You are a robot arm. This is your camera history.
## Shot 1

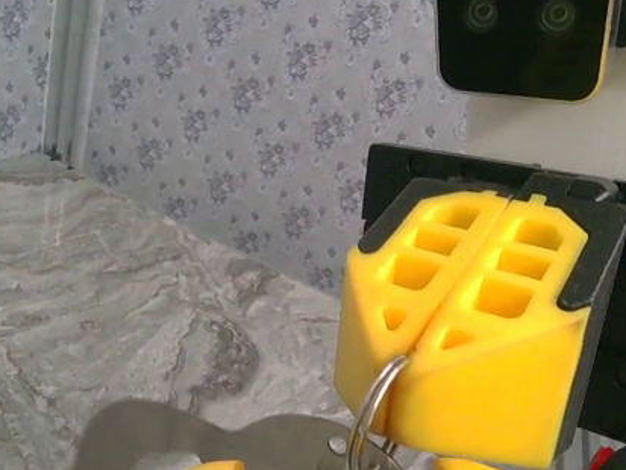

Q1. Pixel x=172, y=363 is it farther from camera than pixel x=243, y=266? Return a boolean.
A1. False

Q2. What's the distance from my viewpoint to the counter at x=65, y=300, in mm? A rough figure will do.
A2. 560 millimeters.

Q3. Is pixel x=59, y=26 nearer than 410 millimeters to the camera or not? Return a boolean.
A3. False

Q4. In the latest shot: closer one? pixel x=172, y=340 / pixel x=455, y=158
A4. Pixel x=455, y=158.

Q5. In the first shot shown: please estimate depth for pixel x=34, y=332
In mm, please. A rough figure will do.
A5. 511 millimeters.

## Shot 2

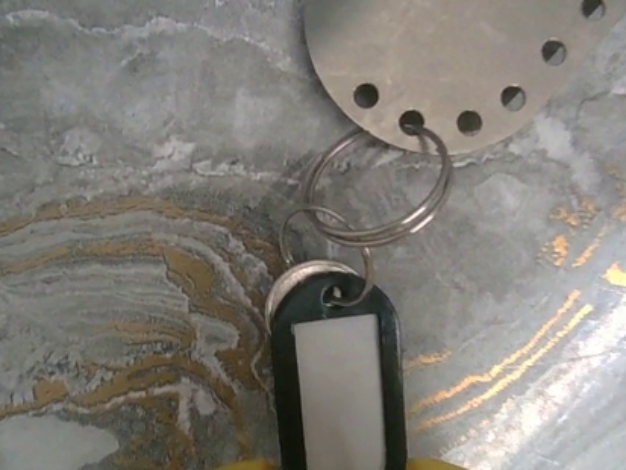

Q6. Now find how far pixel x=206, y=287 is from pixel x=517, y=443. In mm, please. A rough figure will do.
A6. 63 millimeters.

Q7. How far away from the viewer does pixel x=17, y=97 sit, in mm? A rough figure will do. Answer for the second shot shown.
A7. 98 millimeters.

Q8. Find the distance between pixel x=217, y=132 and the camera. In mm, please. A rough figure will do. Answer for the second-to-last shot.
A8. 795 millimeters.

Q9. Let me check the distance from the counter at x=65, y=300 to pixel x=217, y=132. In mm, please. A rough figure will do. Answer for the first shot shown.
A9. 324 millimeters.

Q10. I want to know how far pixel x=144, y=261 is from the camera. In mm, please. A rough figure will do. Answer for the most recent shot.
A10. 101 millimeters.

